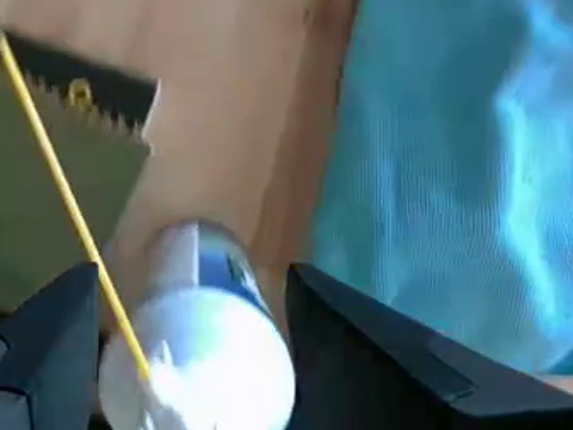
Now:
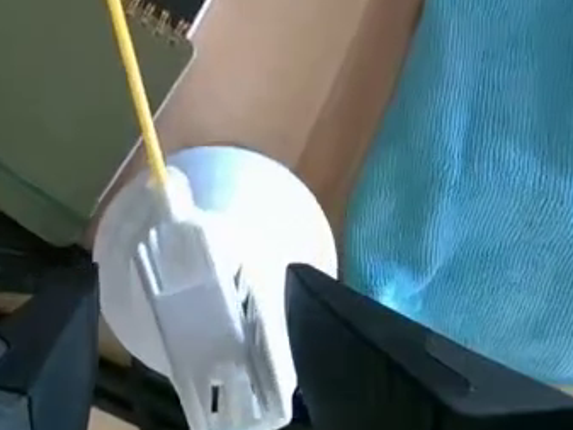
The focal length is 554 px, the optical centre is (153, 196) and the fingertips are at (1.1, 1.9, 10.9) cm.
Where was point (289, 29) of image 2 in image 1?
[232, 111]
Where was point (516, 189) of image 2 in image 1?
[444, 224]
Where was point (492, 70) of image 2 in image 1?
[407, 128]
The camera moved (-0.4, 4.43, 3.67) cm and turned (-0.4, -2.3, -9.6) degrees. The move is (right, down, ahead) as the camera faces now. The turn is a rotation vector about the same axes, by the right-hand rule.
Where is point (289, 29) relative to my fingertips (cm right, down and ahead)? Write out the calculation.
Same point in image 1: (232, 111)
Lens distortion: small
Corrected for the turn = (232, 111) rotated by (0.4, 2.3, 9.6) degrees = (268, 123)
Parallax in y = 123 - 29 = 94 px
Pixels from centre = 123 - 196 = -73 px
Depth = (focal length · move down - pixels from centre · move ahead) / parallax = (554 · 4.43 - (-73) · 3.67) / 94 = (2454.22 - (-267.91)) / 94 = 2722.13 / 94 = 29.0 cm
Right of the camera = (x - centre x) · depth / focal length = (289 - 153) · 29.0 / 554 = 7.1 cm
Down from the camera = (y - centre y) · depth / focal length = (29 - 196) · 29.0 / 554 = -8.7 cm
From the fingertips = (right, down, depth) - fingertips = (7.1, -8.7, 29.0) - (1.1, 1.9, 10.9) = (6.0, -10.6, 18.1) cm
Between the fingers? no
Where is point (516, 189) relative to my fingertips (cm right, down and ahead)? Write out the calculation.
Same point in image 1: (444, 224)
Lens distortion: small
Corrected for the turn = (444, 224) rotated by (0.4, 2.3, 9.6) degrees = (464, 272)
Parallax in y = 272 - 189 = 83 px
Pixels from centre = 272 - 196 = 76 px
Depth = (focal length · move down - pixels from centre · move ahead) / parallax = (554 · 4.43 - 76 · 3.67) / 83 = (2454.22 - 278.92) / 83 = 2175.3 / 83 = 26.2 cm
Right of the camera ≈ 17.4 cm
Down from the camera ≈ -0.3 cm
From the fingertips = (right, down, depth) - fingertips = (17.4, -0.3, 26.2) - (1.1, 1.9, 10.9) = (16.3, -2.2, 15.3) cm
Between the fingers? no
